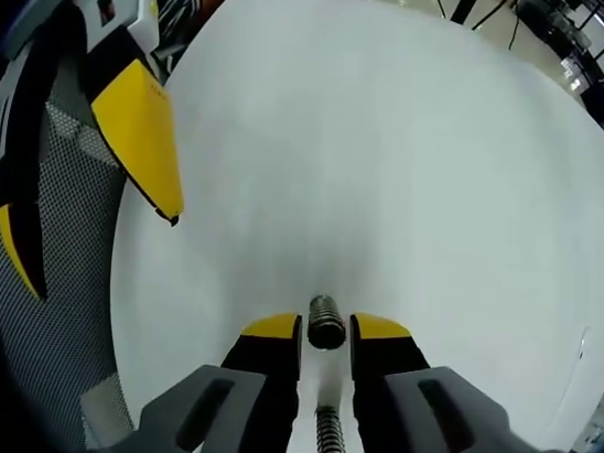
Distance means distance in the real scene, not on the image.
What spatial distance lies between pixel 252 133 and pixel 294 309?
0.12 meters

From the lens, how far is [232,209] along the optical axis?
14.9 centimetres

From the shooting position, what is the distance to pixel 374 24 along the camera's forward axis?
7.05 inches

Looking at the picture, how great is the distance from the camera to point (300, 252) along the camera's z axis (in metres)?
0.14

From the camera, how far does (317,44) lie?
6.83 inches

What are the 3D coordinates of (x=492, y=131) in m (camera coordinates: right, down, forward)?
(0.179, -0.088, 0.153)

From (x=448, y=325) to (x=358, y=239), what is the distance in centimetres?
9.1

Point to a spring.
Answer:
(326,324)

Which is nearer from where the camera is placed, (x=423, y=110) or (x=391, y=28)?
(x=423, y=110)

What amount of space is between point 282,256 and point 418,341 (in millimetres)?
107

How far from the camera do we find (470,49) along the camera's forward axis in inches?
6.84

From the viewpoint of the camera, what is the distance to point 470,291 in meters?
0.13

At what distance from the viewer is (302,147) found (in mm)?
155

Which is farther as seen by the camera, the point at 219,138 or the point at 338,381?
the point at 219,138

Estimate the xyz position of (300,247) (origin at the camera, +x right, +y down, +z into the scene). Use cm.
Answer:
(-0.1, 1.3, 14.3)

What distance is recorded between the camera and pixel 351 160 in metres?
0.15

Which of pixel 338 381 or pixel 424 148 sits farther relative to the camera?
pixel 424 148

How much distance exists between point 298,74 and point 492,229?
0.20 m
